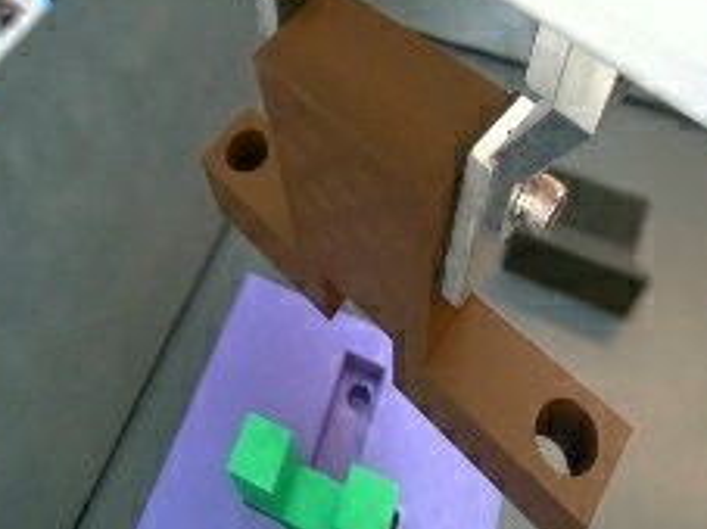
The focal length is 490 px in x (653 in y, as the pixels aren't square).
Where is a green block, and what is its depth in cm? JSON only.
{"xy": [365, 524], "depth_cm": 27.9}
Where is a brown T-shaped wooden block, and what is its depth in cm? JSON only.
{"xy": [350, 178], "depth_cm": 14.0}
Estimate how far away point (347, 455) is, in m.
0.372
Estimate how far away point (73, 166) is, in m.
0.402
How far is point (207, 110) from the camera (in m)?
0.499
